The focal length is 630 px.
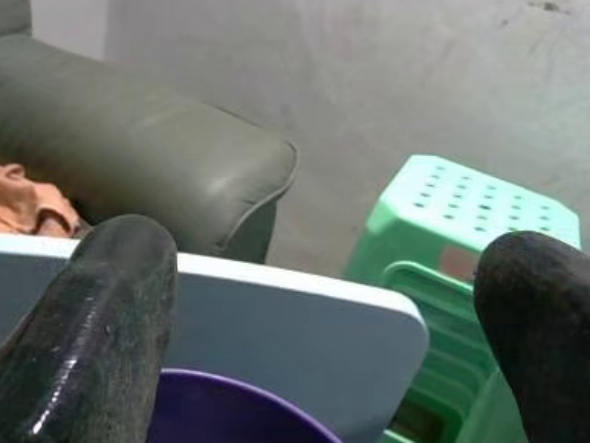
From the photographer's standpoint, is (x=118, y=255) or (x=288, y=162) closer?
(x=118, y=255)

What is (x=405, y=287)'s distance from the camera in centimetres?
77.3

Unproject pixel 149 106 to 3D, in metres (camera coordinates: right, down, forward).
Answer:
(-0.214, -0.170, 0.900)

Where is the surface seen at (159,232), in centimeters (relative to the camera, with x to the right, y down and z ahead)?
(-2.1, 0.2, 9.8)

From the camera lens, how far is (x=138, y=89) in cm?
93.5

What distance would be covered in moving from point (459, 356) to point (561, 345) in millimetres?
738

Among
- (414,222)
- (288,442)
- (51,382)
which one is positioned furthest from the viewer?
(414,222)

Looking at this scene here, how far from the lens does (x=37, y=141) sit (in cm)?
89.5

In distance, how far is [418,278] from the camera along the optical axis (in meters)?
0.762

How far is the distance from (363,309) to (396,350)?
1.94 inches

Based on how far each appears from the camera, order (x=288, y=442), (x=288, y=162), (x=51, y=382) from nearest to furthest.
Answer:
(x=51, y=382), (x=288, y=442), (x=288, y=162)

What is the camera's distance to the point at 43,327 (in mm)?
67

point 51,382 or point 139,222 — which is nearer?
point 51,382

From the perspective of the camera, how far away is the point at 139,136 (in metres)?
0.856

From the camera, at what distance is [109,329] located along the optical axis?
0.222 ft

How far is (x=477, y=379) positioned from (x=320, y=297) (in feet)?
1.288

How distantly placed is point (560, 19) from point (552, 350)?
962 millimetres

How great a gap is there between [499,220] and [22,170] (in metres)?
0.670

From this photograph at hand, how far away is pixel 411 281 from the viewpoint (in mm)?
767

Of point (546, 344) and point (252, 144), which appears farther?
point (252, 144)

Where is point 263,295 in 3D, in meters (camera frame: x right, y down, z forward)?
(-0.024, 0.056, 0.475)

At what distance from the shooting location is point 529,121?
97.2cm

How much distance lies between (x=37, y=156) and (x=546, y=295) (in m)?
0.916
